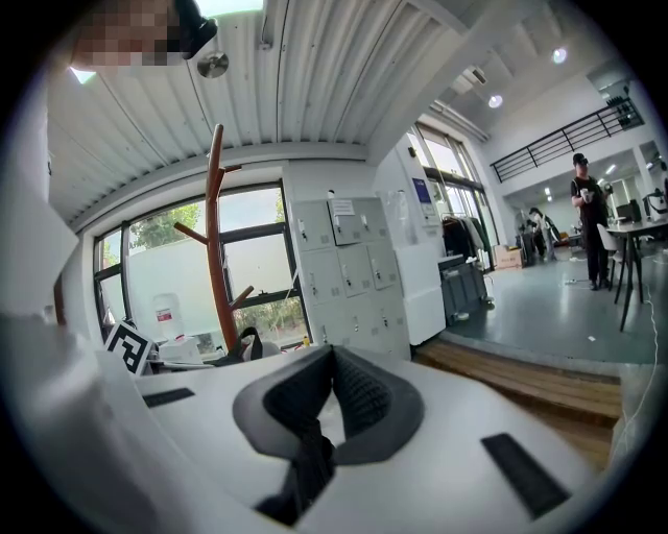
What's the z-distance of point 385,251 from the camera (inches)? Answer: 56.9 in
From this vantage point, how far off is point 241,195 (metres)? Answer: 1.789 m
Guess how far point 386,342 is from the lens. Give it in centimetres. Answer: 138.9 cm
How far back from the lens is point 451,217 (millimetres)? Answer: 2342 mm
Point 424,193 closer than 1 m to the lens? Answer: nope
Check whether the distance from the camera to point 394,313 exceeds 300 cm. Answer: nope
